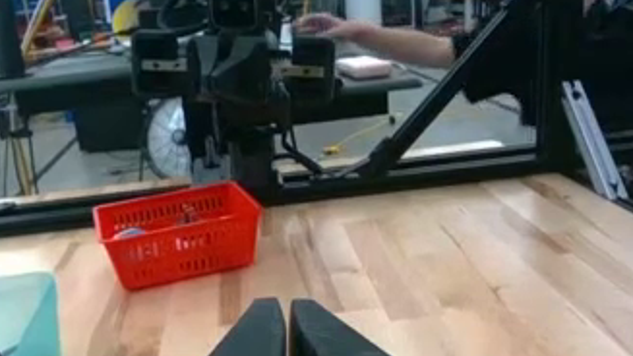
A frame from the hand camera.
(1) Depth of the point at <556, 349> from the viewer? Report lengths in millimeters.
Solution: 418mm
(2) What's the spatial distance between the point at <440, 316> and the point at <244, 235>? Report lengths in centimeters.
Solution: 19.4cm
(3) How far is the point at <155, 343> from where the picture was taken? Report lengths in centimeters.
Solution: 43.4cm
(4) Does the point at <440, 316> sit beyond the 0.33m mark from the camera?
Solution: Yes
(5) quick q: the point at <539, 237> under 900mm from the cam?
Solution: Yes
